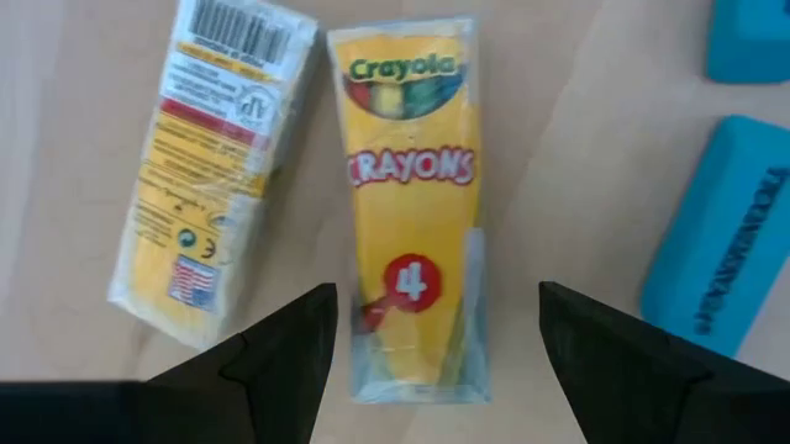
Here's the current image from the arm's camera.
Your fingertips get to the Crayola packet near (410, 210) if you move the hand 0.007 meters left, 0.029 meters up and 0.013 meters back.
